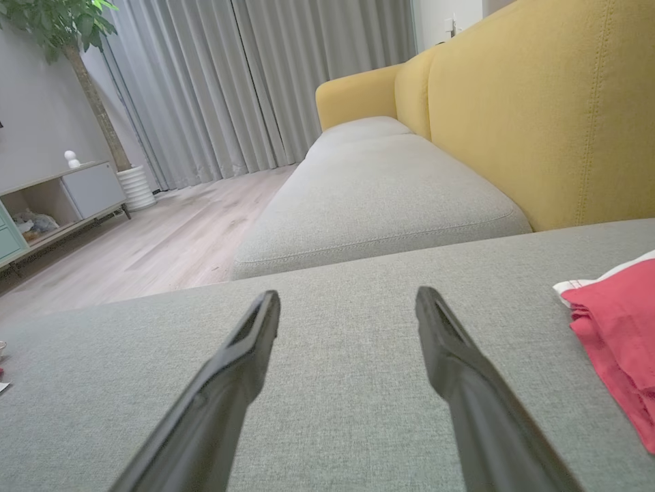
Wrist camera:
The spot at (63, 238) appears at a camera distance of 276 cm.
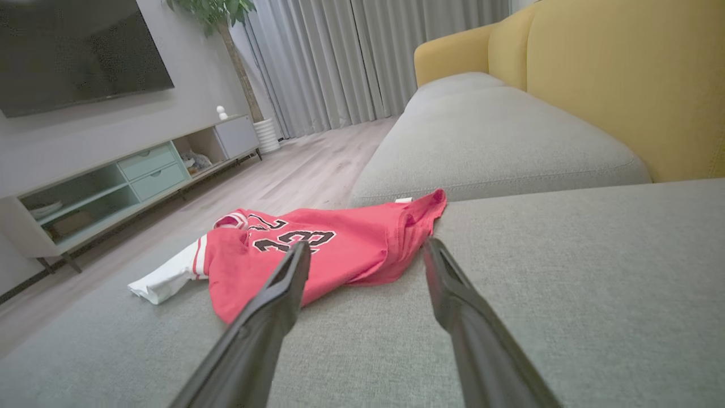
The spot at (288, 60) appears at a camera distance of 340 cm.
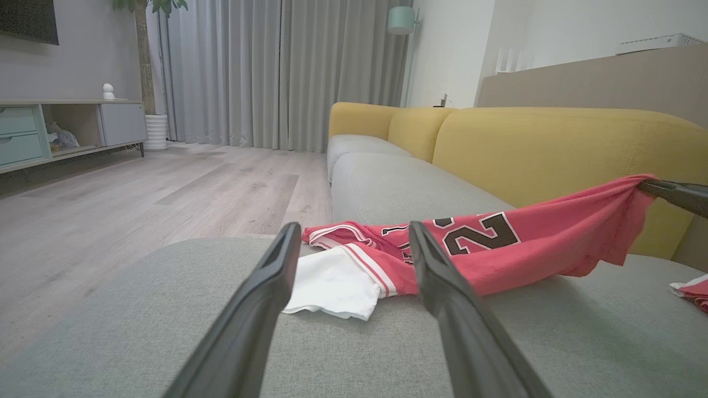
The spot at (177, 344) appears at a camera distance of 24 cm.
